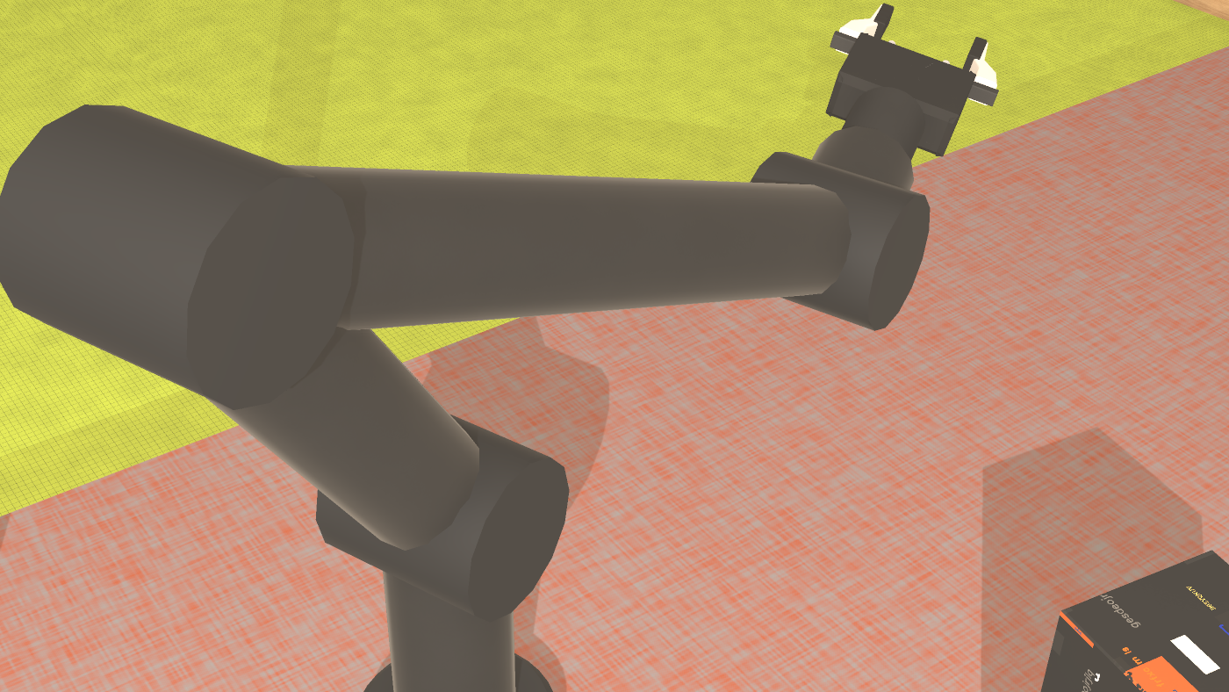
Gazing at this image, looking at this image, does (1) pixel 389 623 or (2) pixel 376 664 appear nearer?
(1) pixel 389 623

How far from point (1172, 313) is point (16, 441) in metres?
1.71

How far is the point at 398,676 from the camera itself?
2.409 feet

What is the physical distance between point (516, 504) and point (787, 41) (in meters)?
2.82

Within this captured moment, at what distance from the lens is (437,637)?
702 millimetres

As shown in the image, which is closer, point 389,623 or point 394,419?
point 394,419

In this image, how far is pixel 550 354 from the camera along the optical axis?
1055 mm

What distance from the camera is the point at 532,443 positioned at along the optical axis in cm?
98.2

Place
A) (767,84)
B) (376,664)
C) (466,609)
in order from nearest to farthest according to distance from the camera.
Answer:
(466,609)
(376,664)
(767,84)

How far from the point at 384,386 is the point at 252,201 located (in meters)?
0.13

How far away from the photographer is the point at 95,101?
10.220 feet

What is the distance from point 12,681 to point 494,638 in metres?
0.27

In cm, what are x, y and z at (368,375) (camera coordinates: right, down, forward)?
(-8.4, 1.0, 56.5)

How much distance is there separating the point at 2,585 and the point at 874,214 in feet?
1.63

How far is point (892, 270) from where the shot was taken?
0.83 metres

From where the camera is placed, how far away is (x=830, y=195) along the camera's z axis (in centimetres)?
81.3

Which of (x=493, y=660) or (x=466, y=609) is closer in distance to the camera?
(x=466, y=609)

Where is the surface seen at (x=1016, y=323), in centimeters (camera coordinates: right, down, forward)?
(26.5, -1.5, 109.1)

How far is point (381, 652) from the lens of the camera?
846mm

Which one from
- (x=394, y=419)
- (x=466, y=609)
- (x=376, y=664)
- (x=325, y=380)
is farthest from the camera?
(x=376, y=664)

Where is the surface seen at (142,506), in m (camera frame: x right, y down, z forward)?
(-0.266, 0.090, 0.932)

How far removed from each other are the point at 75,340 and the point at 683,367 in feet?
5.55

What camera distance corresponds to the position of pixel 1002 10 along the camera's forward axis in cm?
350.9
